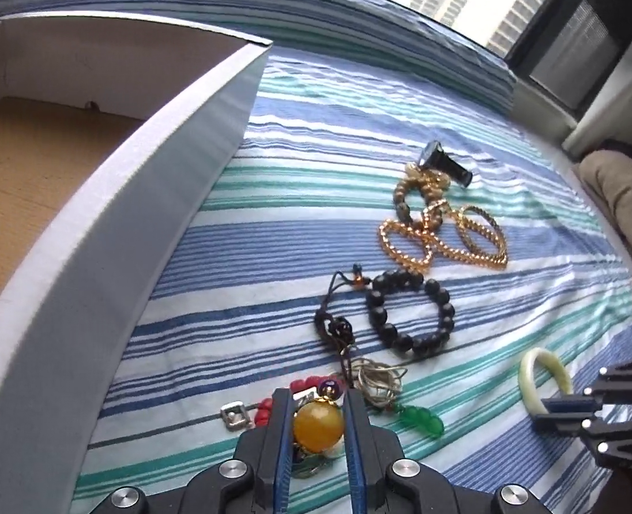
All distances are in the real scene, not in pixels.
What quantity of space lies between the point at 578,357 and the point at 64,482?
0.46 meters

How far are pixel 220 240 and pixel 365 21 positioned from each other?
22.62 inches

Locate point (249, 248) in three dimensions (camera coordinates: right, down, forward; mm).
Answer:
(-45, -6, 240)

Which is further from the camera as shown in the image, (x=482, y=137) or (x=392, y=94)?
(x=482, y=137)

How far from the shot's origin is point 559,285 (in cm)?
37.5

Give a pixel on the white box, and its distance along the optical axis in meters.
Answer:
[47,297], 0.077 meters

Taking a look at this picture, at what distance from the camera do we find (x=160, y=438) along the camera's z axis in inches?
5.72

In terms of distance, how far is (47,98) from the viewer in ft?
0.88

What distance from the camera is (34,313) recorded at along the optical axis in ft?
0.24

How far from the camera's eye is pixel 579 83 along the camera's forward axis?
1111 mm

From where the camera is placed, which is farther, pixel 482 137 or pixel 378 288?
pixel 482 137

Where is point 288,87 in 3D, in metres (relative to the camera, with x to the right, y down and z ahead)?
(-0.035, -0.223, 0.429)

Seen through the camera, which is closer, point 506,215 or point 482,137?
point 506,215

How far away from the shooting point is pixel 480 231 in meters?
0.37

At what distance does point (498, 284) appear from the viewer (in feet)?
1.06

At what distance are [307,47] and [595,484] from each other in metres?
0.74

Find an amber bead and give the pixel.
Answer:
[316,425]

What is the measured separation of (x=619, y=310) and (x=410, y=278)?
1.536 feet

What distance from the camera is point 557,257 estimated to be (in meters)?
0.43
